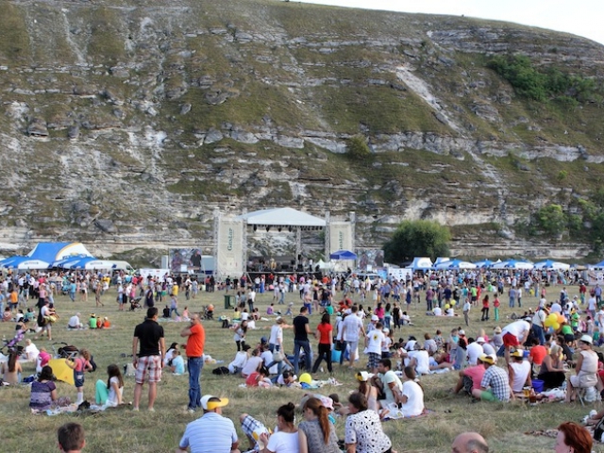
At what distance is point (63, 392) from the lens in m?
12.7

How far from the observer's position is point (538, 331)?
58.6 feet

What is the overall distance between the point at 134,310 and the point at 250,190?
145 ft

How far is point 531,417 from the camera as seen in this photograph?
33.7 feet

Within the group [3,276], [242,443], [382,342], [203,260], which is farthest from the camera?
[203,260]

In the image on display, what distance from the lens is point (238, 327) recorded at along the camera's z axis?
701 inches

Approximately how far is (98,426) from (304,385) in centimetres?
453

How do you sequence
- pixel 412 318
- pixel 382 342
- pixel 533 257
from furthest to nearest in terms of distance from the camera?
pixel 533 257
pixel 412 318
pixel 382 342

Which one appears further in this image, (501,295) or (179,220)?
(179,220)

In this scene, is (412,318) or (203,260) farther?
(203,260)

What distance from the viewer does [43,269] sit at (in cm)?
4688

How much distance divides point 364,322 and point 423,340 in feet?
14.7

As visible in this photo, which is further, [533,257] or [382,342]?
[533,257]

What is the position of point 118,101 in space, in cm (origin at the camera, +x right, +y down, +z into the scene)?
(-2060, -1404, 7964)

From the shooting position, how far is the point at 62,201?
63.5m

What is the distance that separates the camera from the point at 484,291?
136 feet

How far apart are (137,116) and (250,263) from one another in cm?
3221

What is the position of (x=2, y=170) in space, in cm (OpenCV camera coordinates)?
(-2710, -508, 6411)

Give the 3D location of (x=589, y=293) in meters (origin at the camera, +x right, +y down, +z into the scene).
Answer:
(14.74, 3.46, 36.52)

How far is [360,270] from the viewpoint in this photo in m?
50.7

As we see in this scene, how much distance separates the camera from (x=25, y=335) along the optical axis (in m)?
21.4

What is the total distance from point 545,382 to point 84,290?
27715 millimetres

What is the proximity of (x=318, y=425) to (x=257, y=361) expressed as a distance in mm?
7080
